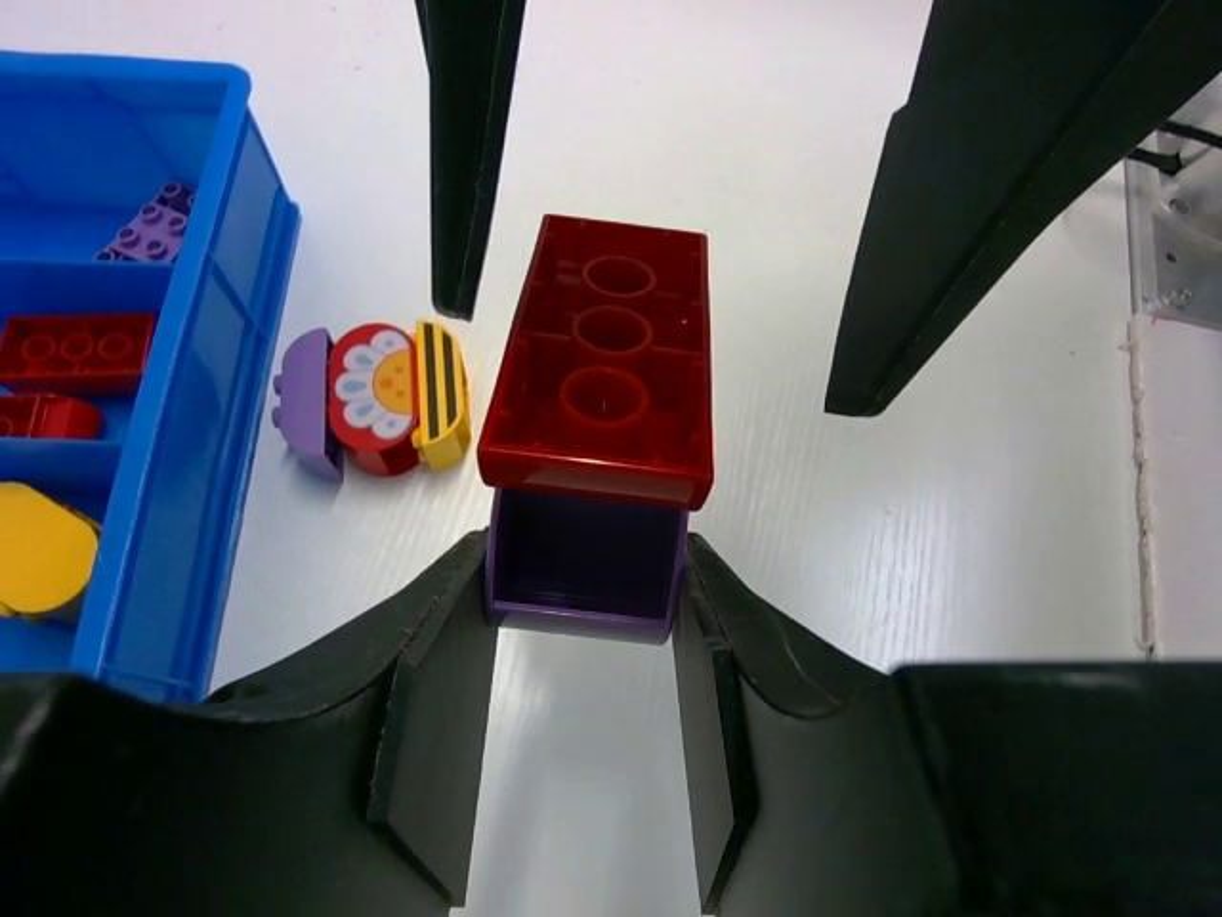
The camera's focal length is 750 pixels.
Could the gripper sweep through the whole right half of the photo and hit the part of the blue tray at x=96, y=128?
no

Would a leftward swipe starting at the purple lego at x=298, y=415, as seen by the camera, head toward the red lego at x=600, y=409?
no

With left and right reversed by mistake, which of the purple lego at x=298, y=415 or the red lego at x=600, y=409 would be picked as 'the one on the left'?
the red lego

